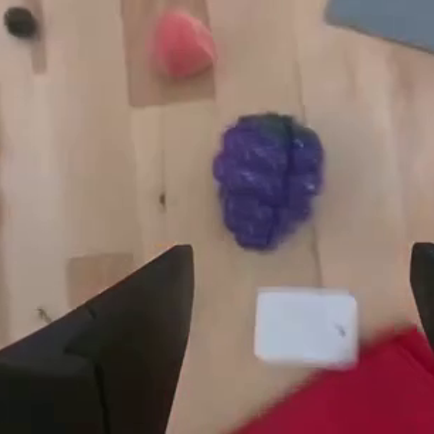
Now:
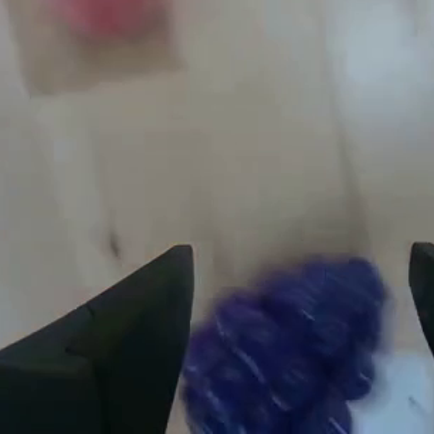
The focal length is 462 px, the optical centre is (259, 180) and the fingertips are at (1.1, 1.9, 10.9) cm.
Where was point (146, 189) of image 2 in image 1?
[186, 166]
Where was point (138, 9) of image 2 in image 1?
[196, 63]
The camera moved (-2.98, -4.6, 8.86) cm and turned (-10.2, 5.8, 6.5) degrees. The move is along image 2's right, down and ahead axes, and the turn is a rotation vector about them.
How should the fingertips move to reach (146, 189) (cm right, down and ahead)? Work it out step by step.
Match in image 1: (186, 166)
Lens distortion: small
Without the rotation = (186, 166) rotated by (10.2, -5.8, -6.5) degrees = (129, 93)
Parallax in y = 93 − 189 = -96 px
Pixels from centre = 93 − 180 = -87 px
Depth = (focal length × move down − pixels from centre × move ahead) ÷ parallax = (462 × (-4.6) − (-87) × 8.86) ÷ (-96) = (-2125.2 − (-770.82)) ÷ (-96) = -1354.38 ÷ (-96) = 14.1 cm
Right of the camera = (x − centre x) × depth ÷ focal length = (146 − 259) × 14.1 ÷ 462 = -3.4 cm
Down from the camera = (y − centre y) × depth ÷ focal length = (189 − 180) × 14.1 ÷ 462 = 0.3 cm
From the fingertips = (right, down, depth) − fingertips = (-3.4, 0.3, 14.1) − (1.1, 1.9, 10.9) = (-4.5, -1.6, 3.2) cm
Between the fingers? no
